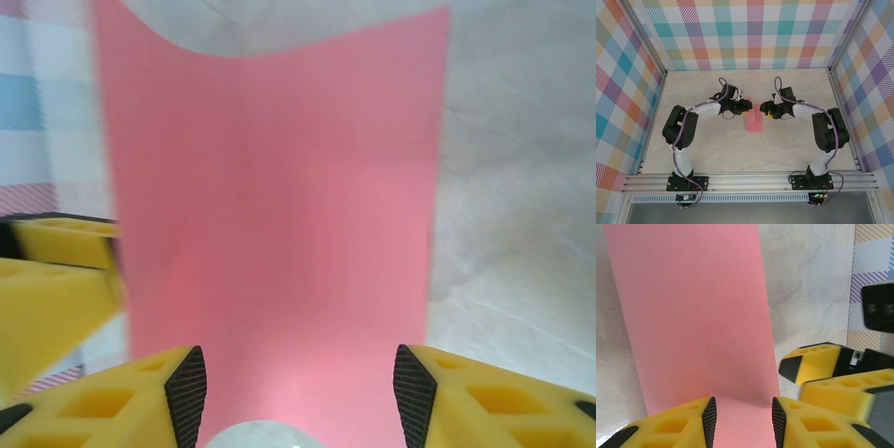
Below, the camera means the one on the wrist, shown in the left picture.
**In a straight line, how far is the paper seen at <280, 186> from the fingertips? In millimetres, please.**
The fingertips are 100 millimetres from the paper seen at <280, 186>.

